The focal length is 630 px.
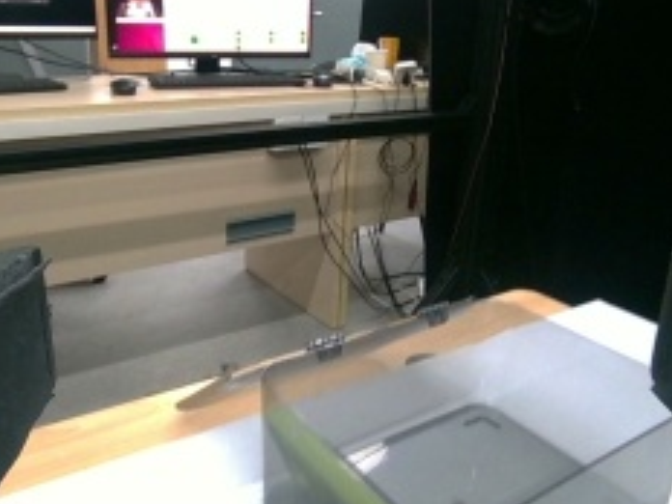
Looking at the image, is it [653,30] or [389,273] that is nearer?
[653,30]

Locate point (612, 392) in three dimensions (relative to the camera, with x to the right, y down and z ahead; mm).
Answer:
(189, 96, 451)

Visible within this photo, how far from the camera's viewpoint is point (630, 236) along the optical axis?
1566mm

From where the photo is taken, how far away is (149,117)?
140.7cm

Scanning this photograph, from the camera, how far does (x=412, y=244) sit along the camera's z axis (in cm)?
258.3

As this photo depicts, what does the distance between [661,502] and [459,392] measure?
0.555ft

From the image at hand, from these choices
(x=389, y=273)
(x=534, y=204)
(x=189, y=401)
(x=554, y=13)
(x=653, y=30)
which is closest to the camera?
(x=189, y=401)

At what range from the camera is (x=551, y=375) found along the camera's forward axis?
1.615 ft

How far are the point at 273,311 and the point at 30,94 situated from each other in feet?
3.34

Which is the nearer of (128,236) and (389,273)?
(128,236)

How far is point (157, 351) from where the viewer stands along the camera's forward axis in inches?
71.21

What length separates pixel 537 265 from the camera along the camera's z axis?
5.876 feet

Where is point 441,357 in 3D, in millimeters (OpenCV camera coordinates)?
(83, 84, 515)

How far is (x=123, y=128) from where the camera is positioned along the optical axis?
137.3 cm

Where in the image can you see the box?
(482, 462)

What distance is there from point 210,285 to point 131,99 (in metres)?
0.97

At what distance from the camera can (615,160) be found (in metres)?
1.56

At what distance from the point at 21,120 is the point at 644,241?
56.36 inches
